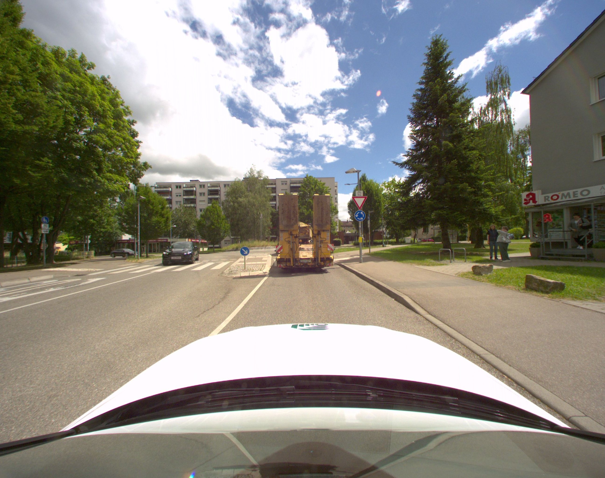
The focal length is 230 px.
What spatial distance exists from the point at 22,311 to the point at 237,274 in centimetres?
573

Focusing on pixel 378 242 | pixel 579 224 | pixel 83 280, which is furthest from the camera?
pixel 378 242

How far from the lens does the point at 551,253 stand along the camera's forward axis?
1118 cm

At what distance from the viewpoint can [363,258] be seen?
48.3ft

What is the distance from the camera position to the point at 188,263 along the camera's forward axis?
53.5 ft

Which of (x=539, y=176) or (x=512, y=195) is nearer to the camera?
(x=539, y=176)

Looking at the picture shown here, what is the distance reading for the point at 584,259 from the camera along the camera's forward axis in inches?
381

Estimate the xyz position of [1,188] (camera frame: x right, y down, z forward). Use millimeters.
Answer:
(-16135, -2560, 11949)

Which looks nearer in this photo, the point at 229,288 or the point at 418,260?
the point at 229,288

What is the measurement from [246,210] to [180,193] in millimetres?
39070

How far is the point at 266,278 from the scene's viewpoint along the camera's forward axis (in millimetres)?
8817

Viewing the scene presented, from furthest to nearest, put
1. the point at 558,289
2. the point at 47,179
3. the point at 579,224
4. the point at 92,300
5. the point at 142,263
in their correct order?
the point at 142,263
the point at 47,179
the point at 579,224
the point at 92,300
the point at 558,289

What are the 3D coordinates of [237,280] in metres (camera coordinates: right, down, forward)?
(-2.62, 1.60, 8.53)

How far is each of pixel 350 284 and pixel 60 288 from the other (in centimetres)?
1003

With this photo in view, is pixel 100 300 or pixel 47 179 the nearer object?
pixel 100 300

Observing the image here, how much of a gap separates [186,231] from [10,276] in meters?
62.7

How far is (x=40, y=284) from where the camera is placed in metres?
8.82

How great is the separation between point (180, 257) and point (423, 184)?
17951 millimetres

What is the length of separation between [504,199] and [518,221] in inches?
135

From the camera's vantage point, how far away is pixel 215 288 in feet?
23.6

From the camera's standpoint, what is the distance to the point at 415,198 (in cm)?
1783

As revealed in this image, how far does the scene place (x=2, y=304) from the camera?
586 centimetres

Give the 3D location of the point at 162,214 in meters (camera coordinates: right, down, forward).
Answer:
(-14.77, -2.38, 23.17)
